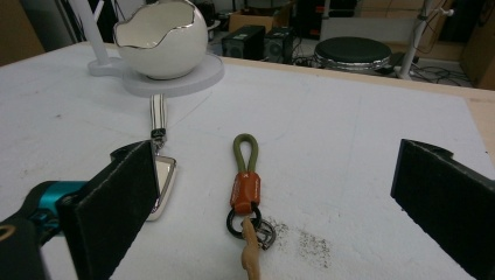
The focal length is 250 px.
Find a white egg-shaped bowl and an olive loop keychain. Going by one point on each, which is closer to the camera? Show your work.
White egg-shaped bowl: pixel (174, 19), depth ~ 40.0 cm
Olive loop keychain: pixel (246, 189), depth ~ 20.5 cm
Compare the depths: 20.5 < 40.0
Closer to the camera: olive loop keychain
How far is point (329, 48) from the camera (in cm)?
109.6
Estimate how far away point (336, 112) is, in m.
0.315
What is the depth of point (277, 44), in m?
1.690
